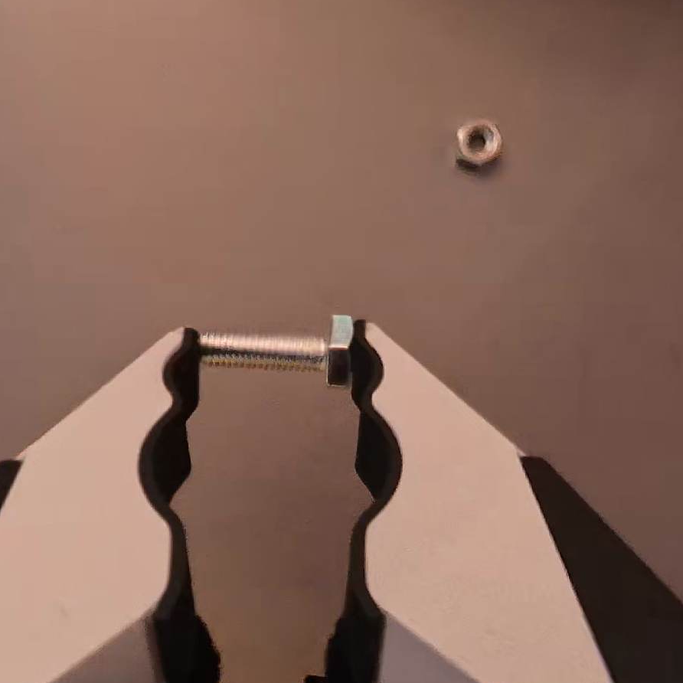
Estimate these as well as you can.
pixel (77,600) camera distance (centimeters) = 6.7
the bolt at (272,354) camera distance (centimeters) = 14.8
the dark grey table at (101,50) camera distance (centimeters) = 25.2
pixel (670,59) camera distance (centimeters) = 27.7
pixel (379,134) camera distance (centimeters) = 26.4
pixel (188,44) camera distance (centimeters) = 25.6
